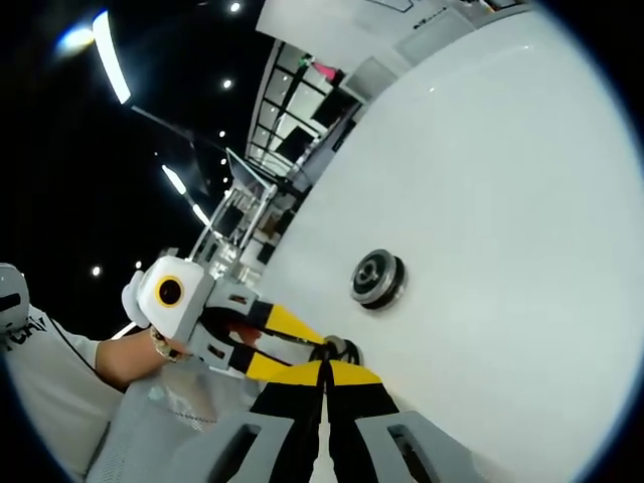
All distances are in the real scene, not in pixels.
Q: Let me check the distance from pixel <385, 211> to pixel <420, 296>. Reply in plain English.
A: Measured in 3D, the distance from pixel <385, 211> to pixel <420, 296> is 0.117 metres.
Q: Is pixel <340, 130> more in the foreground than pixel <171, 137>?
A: nope
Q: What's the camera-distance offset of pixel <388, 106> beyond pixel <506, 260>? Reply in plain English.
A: The depth gap between pixel <506, 260> and the farther pixel <388, 106> is 0.433 metres.
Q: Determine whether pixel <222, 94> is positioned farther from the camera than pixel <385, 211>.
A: yep
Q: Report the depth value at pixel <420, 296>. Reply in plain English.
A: From the lens, pixel <420, 296> is about 0.122 metres away.
